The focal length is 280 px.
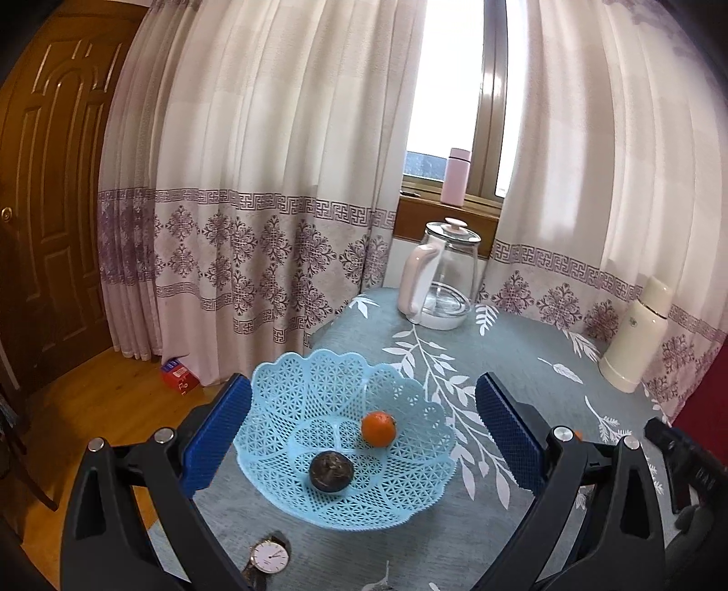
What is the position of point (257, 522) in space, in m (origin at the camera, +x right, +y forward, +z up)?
(-0.089, 0.171, -0.193)

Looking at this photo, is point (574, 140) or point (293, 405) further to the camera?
point (574, 140)

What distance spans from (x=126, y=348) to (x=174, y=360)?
355 mm

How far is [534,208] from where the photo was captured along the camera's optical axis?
0.57m

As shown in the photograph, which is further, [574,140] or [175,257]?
[175,257]

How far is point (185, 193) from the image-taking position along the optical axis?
0.88 m

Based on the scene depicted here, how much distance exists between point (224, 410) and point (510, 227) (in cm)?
67.1

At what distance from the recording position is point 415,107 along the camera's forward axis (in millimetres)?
742

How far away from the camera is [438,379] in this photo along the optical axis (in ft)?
1.30

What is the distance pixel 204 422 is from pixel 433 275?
1.541 feet

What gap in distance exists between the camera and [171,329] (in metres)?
1.06

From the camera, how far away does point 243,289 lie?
2.645 feet

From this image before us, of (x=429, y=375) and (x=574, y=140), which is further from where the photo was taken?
(x=574, y=140)

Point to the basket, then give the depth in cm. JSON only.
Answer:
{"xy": [291, 400], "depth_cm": 29.2}

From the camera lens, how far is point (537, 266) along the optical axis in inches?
24.75

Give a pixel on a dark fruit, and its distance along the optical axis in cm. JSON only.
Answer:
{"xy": [331, 471], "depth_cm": 20.9}

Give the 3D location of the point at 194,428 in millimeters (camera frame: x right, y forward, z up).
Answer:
(-52, 69, -40)

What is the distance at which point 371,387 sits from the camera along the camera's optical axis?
0.33 metres

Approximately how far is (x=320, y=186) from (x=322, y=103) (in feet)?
0.78
